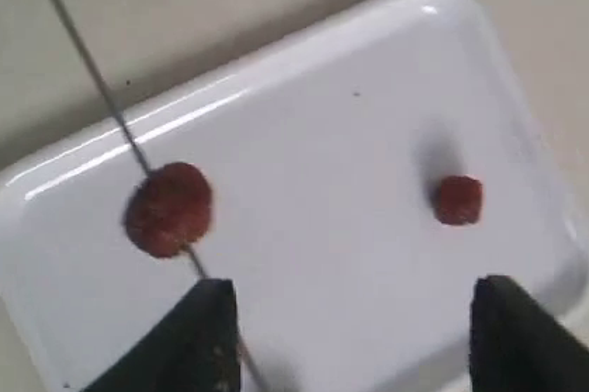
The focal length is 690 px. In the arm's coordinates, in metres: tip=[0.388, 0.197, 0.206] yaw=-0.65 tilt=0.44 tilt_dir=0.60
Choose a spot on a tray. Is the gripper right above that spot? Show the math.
Tray: pixel (352, 107)
Going straight down, the gripper lands at: (276, 227)
Gap right in the picture: about 0.037 m
Gap up in the picture: about 0.061 m
Picture right, in the arm's axes = (cos(yaw), sin(yaw)) = (cos(-0.65), sin(-0.65)) = (0.796, -0.605)
Picture up, in the arm's axes = (-sin(yaw), cos(yaw)) = (0.605, 0.796)
Move = gap right * picture right + gap up * picture up = 0.037 * (0.796, -0.605) + 0.061 * (0.605, 0.796) = (0.066, 0.026) m
Target = tip + move = (0.388, 0.197) + (0.066, 0.026) = (0.454, 0.223) m
Distance to move = sqrt(0.066^2 + 0.026^2) = 0.071 m
Lined up (within 0.02 m)? 0.071 >= 0.02, so no
